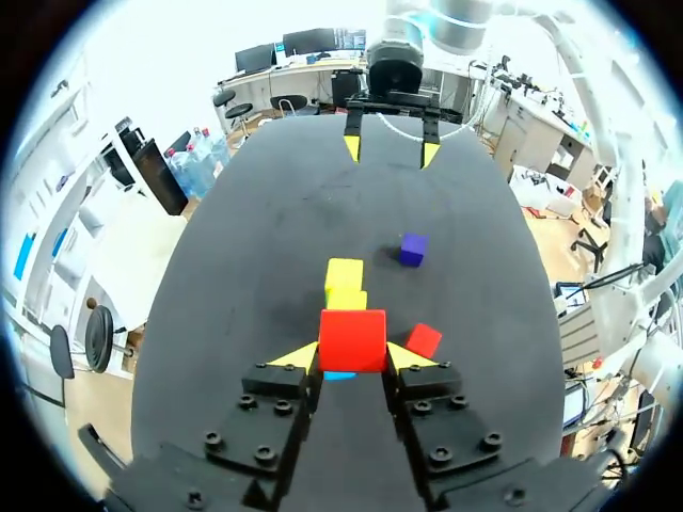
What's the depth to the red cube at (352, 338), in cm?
Seen from the camera, the red cube at (352, 338) lies at a depth of 9.9 centimeters.

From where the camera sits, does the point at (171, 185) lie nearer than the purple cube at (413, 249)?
Nope

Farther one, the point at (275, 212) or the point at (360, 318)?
Of the pair the point at (275, 212) and the point at (360, 318), the one farther out is the point at (275, 212).

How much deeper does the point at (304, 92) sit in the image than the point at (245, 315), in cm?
Subtracting the depth of the point at (245, 315) from that of the point at (304, 92) gives 207.4 centimeters.

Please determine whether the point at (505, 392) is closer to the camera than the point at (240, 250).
Yep

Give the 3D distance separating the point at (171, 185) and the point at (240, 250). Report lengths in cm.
Measured point to point, the point at (171, 185) and the point at (240, 250) are 178.8 centimeters apart.

